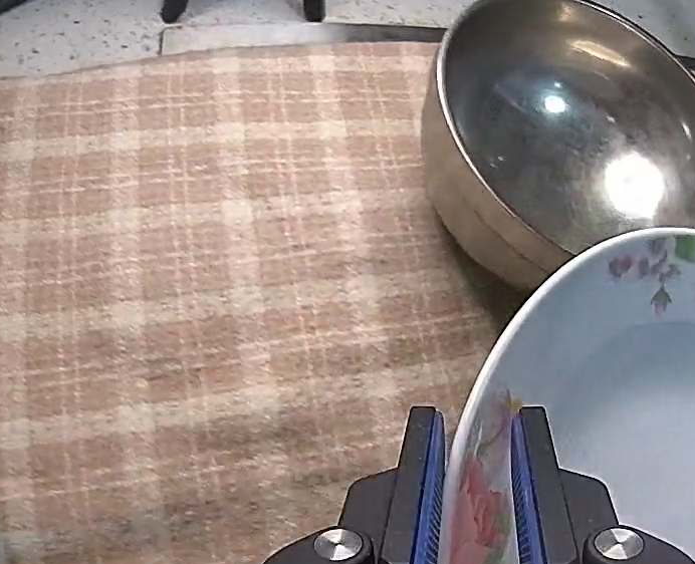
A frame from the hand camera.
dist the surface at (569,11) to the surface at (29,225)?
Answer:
It comes to 252 mm.
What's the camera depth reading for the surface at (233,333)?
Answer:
Looks like 232 mm.
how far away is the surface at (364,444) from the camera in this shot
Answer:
Close to 226 mm.
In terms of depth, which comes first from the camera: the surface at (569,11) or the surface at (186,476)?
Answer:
The surface at (186,476) is the nearer one.
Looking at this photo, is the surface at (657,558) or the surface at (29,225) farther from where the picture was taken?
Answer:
That's the surface at (29,225).
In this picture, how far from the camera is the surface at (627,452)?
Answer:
Roughly 158 mm from the viewpoint.
